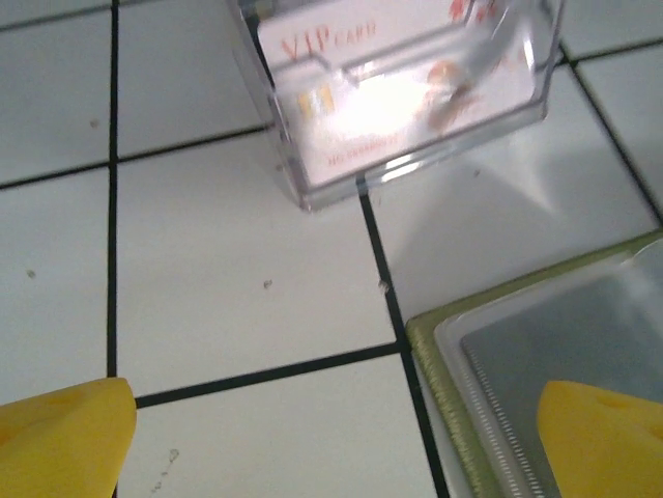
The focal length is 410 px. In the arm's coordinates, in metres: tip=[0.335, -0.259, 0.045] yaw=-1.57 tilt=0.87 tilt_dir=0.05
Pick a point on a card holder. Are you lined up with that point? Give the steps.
Card holder: at (404, 93)
Spot straight below the gripper: (341, 408)
Offset right in the image ≈ 0.024 m
Offset up in the image ≈ 0.100 m
Image right, in the arm's axes = (cos(yaw), sin(yaw)) = (cos(-1.57), sin(-1.57)) = (0.001, -1.000)
Image up, in the arm's axes = (-sin(yaw), cos(yaw)) = (1.000, 0.001)
Move = offset right × image right + offset up × image up = 0.024 × (0.001, -1.000) + 0.100 × (1.000, 0.001) = (0.100, -0.024) m
Goal = tip + move = (0.335, -0.259) + (0.100, -0.024) = (0.435, -0.283) m
Distance to move = √(0.100² + (-0.024)²) = 0.103 m
Lined up (within 0.02 m)? 0.103 ≥ 0.02, so no
